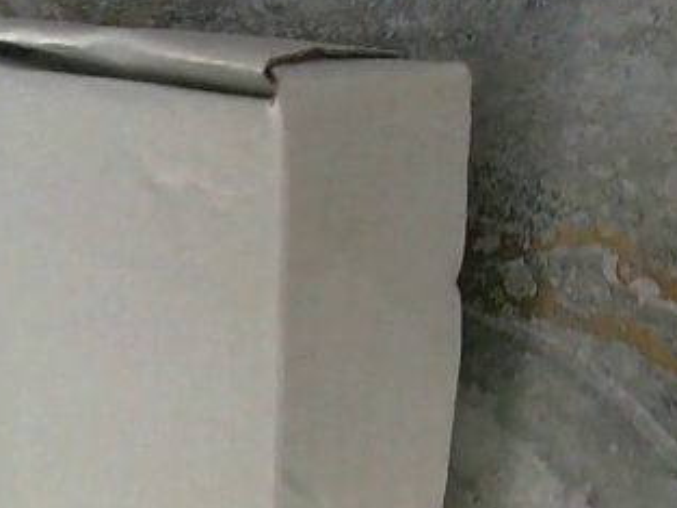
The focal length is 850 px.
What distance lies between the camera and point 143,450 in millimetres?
131

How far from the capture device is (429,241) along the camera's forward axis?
0.116 metres

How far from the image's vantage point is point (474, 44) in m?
0.122

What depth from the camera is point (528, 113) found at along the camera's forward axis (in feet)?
0.392

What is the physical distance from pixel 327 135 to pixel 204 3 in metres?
0.061

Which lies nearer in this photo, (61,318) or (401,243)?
(401,243)

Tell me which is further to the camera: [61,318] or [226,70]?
[61,318]

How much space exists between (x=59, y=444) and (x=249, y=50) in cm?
8.5

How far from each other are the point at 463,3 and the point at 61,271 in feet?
0.248

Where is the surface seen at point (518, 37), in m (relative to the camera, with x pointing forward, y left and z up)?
(0.118, -0.024, 0.029)

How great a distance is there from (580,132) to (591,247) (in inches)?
0.61

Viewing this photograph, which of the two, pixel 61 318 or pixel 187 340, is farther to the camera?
pixel 61 318

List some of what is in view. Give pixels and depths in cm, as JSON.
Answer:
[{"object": "paper box", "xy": [158, 381], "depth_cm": 12.4}]

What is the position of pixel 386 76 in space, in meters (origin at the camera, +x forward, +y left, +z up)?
(0.105, -0.006, 0.022)

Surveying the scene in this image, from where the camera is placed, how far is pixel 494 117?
123 mm

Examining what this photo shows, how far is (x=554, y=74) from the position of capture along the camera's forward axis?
0.116 metres

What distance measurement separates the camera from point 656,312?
0.116m

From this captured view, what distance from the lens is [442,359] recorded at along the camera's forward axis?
12.3 centimetres
